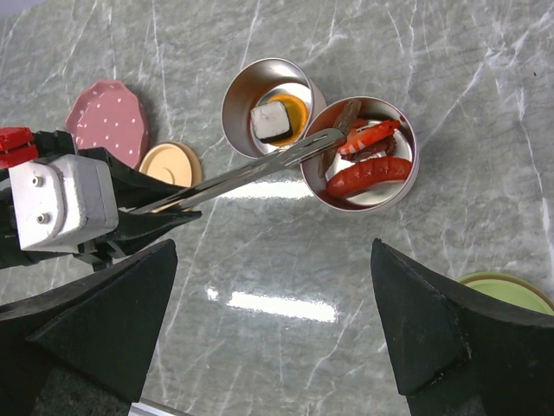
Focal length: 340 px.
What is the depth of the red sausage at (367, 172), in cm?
36.8
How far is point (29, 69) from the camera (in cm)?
68.6
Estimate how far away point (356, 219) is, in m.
0.40
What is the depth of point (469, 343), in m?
0.07
